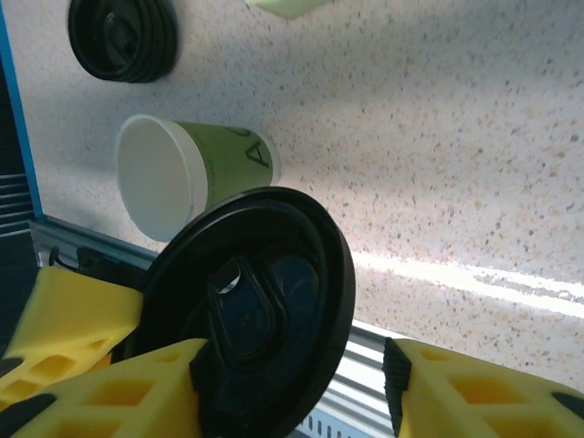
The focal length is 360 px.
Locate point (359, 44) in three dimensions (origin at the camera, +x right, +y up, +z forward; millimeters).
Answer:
(47, 126, 250)

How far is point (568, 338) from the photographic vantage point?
0.22m

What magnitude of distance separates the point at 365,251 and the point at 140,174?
179 millimetres

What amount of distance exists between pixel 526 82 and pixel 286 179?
0.605 feet

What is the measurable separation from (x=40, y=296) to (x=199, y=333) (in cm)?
5.5

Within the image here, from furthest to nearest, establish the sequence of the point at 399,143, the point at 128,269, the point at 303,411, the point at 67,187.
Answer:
the point at 67,187 > the point at 128,269 > the point at 399,143 > the point at 303,411

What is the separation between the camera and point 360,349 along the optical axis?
0.31 meters

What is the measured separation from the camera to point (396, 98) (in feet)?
0.80

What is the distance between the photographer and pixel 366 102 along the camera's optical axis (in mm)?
257

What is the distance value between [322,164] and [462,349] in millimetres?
173

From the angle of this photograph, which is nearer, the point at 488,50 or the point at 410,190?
the point at 488,50

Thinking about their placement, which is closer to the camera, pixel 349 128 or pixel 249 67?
pixel 349 128

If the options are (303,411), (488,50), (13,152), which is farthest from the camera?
(13,152)

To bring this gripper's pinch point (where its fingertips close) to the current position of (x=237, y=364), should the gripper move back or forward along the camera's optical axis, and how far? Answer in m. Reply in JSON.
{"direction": "forward", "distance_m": 0.018}

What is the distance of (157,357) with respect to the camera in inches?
3.11

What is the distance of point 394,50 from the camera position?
0.24 meters

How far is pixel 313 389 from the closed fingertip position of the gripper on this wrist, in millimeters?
13

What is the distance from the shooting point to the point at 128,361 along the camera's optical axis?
76mm

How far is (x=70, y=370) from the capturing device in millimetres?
121

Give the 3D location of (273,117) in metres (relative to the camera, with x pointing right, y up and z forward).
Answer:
(-0.017, 0.091, 0.307)

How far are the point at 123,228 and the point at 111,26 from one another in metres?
0.26

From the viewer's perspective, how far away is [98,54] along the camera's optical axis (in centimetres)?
34.9

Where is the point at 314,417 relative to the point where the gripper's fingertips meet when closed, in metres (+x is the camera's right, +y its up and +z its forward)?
(0.020, -0.163, 0.267)

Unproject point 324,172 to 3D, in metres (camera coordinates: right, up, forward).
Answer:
(0.025, 0.041, 0.290)

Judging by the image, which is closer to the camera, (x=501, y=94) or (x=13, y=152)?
(x=501, y=94)

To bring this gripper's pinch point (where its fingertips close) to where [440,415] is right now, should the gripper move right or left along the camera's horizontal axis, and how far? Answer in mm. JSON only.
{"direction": "right", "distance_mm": 23}

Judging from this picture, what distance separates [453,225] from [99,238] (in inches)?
19.98
